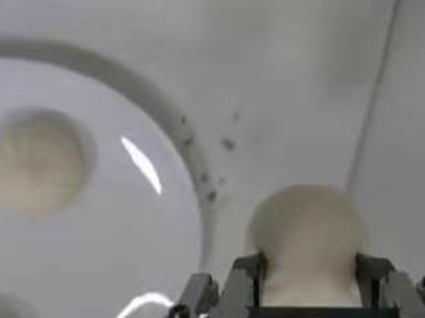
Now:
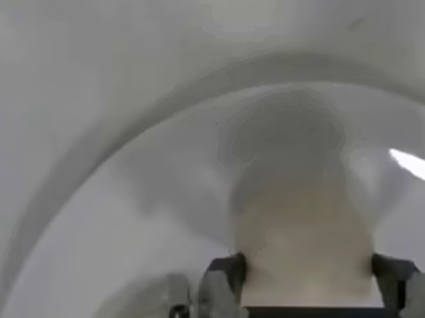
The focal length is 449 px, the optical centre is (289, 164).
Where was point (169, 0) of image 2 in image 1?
out of view
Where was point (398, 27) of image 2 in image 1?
[156, 58]
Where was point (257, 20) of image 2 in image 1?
[58, 21]
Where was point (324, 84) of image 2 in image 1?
[79, 74]
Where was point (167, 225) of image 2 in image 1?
out of view
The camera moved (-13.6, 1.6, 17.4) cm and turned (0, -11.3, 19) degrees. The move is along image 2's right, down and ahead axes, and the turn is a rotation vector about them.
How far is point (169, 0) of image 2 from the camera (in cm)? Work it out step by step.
Match in image 1: out of view, so can't triangulate
Depth ≈ 24.5 cm
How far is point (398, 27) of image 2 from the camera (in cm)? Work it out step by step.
Match in image 1: (156, 58)
Lens distortion: small
Corrected for the turn = (156, 58) rotated by (0, 11.3, -19) degrees = (221, 95)
Shift in x = 221 - 398 = -177 px
Pixels from centre = 221 - 289 = -68 px
Depth = (focal length · move right - pixels from centre · move ahead) / shift = (449 · (-13.6) - (-68) · 17.4) / (-177) = (-6106.4 - (-1183.2)) / (-177) = -4923.2 / (-177) = 27.8 cm
